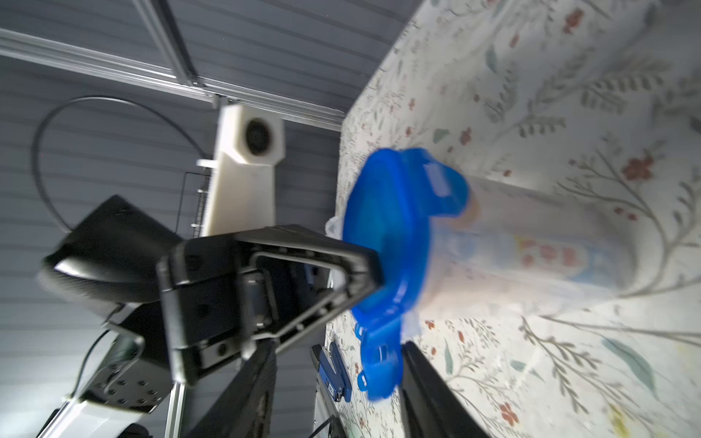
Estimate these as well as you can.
<question>would 0.8 in of forward travel leave the gripper short of the blue clip lid at (407, 189)</question>
<answer>Yes</answer>
<question>How far do I shift left or right to line up with the blue clip lid at (407, 189)? A rough figure will do. Reply in plain English.</question>
<answer>1 in to the right to line up with the blue clip lid at (407, 189).</answer>
<question>camera view, up or down, to get the fingers pointed at the blue clip lid at (407, 189)
Answer in a sentence.</question>
<answer>That's a move up.</answer>
